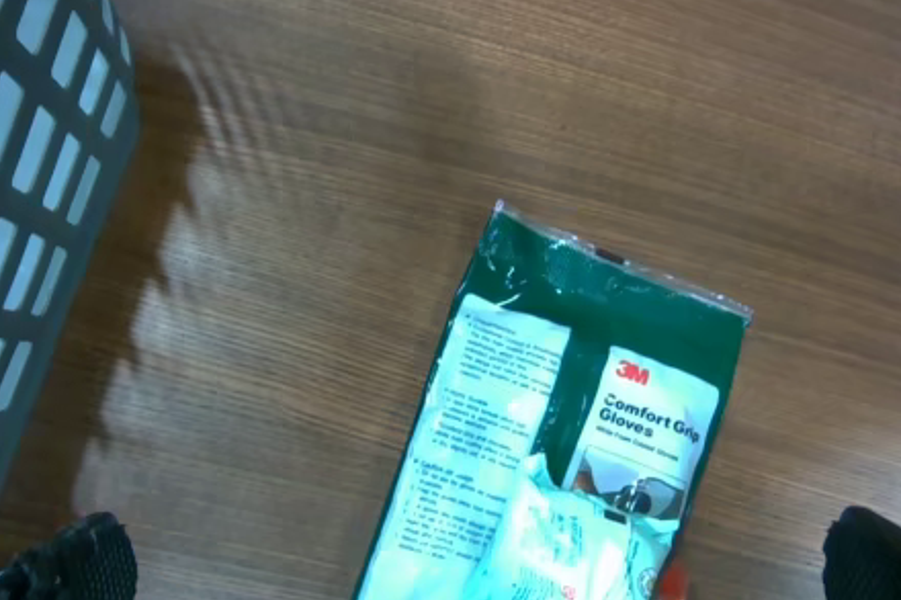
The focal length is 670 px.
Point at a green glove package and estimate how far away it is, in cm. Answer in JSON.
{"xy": [586, 361], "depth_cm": 30.2}
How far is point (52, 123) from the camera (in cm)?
21.1
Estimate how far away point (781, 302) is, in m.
0.34
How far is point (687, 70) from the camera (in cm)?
34.6
